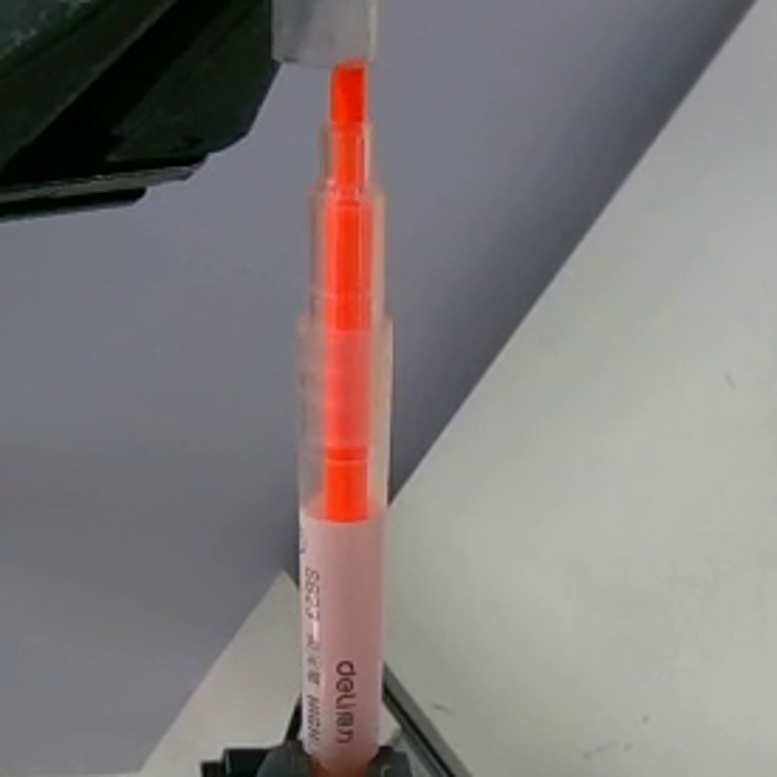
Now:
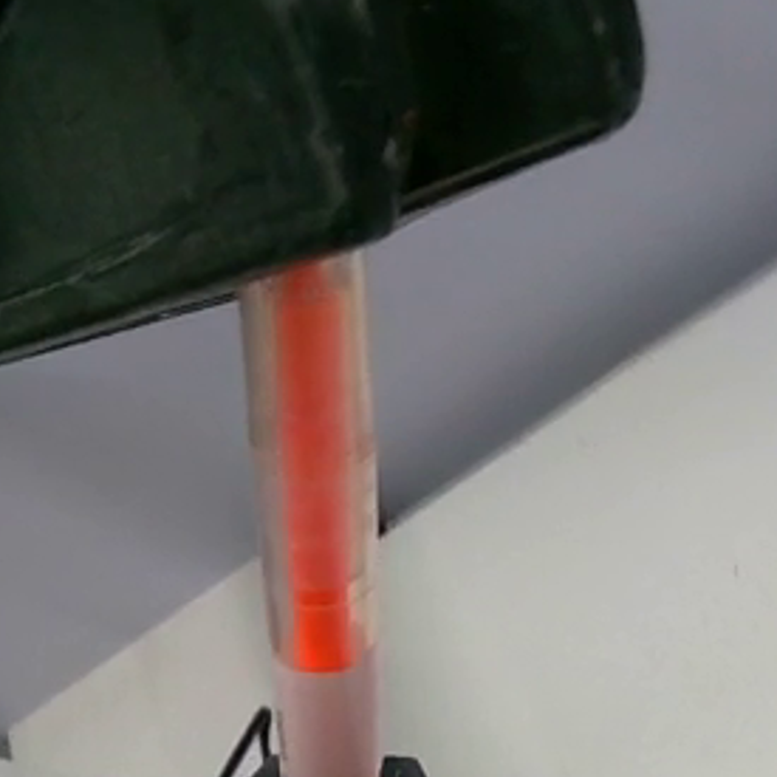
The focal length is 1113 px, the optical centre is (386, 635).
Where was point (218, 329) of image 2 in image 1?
[149, 346]
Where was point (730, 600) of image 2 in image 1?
[732, 407]
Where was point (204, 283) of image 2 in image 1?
moved
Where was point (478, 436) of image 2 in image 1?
[445, 393]
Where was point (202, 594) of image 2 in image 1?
[226, 643]
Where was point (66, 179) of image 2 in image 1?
moved
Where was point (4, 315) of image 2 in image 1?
moved
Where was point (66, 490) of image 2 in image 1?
[55, 562]
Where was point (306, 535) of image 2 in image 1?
moved
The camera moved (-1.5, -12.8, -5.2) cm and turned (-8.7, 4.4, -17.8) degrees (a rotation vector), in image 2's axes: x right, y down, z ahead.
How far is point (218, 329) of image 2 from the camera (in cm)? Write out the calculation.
Match in image 1: (149, 346)
Lens distortion: small
With the camera's turn undone = (149, 346) rotated by (8.7, -4.4, 17.8) degrees = (178, 74)
Parallax in y = 74 - 329 = -255 px
Pixels from centre = 74 - 635 = -561 px
Depth = (focal length * move down - pixels from centre * move ahead) / parallax = (1113 * (-12.8) - (-561) * (-5.2)) / (-255) = (-14246.4 - 2917.2) / (-255) = -17163.6 / (-255) = 67.3 cm
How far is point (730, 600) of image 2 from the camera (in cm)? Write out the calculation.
Match in image 1: (732, 407)
Lens distortion: small
With the camera's turn undone = (732, 407) rotated by (8.7, -4.4, 17.8) degrees = (731, 342)
Parallax in y = 342 - 600 = -258 px
Pixels from centre = 342 - 635 = -293 px
Depth = (focal length * move down - pixels from centre * move ahead) / parallax = (1113 * (-12.8) - (-293) * (-5.2)) / (-258) = (-14246.4 - 1523.6) / (-258) = -15770 / (-258) = 61.1 cm
